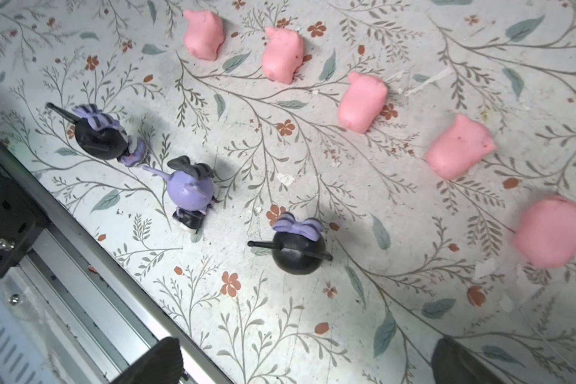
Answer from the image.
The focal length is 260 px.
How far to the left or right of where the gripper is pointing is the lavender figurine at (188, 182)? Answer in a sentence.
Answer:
The left/right gap between the gripper fingers and the lavender figurine at (188, 182) measures 0.087m left.
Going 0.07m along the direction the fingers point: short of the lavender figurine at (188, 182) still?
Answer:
Yes
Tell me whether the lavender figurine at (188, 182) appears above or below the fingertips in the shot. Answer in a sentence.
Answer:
In the shot, the lavender figurine at (188, 182) is above the fingertips.
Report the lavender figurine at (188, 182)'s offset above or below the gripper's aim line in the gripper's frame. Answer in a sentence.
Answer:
The up/down move of the end effector in its own frame that lines it up with the lavender figurine at (188, 182) is 0.012m up.
